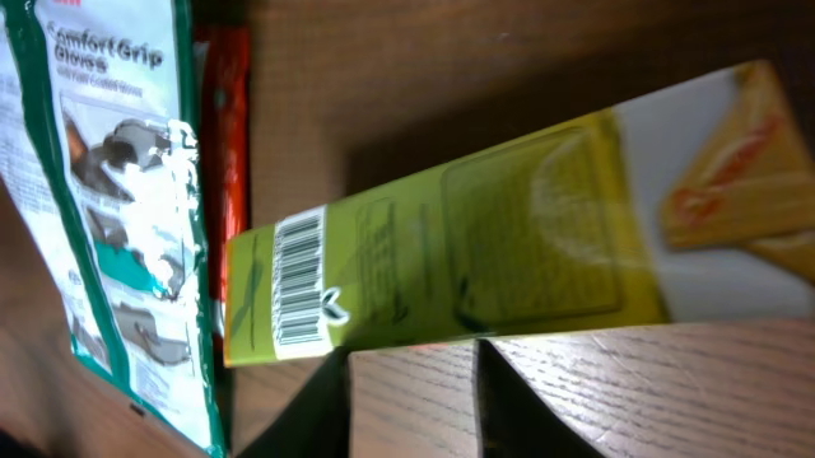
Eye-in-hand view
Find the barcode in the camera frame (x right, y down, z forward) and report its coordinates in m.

(-0.030, 0.027, 0.118)

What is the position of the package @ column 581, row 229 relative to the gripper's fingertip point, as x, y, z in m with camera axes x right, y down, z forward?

(0.037, -0.034, -0.010)

